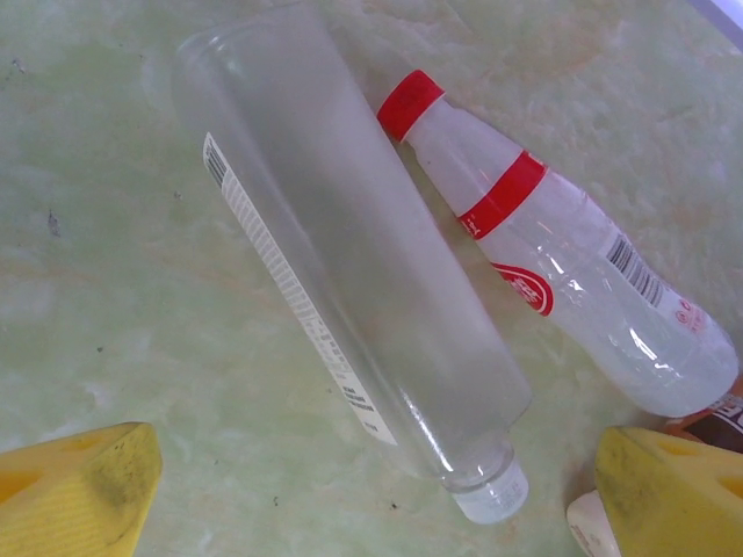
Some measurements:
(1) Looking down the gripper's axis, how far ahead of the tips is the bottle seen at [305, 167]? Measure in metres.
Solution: 0.082 m
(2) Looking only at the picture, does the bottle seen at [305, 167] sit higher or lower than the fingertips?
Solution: higher
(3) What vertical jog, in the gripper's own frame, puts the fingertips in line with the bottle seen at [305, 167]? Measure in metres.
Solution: up by 0.030 m
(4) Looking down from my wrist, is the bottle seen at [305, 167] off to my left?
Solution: yes
